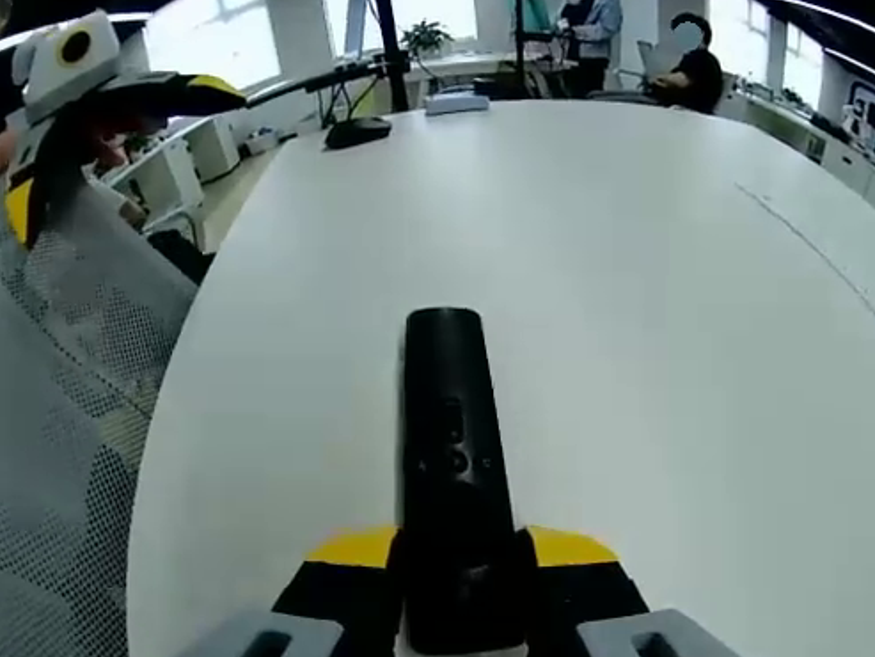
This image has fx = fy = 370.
(1) The black remote control located at column 458, row 538 less wide than 67 millimetres?
Solution: yes
(2) Looking at this photo, what's the depth of the black remote control located at column 458, row 538? I need it in mm. Tell me briefly.
Solution: 108 millimetres from the camera.
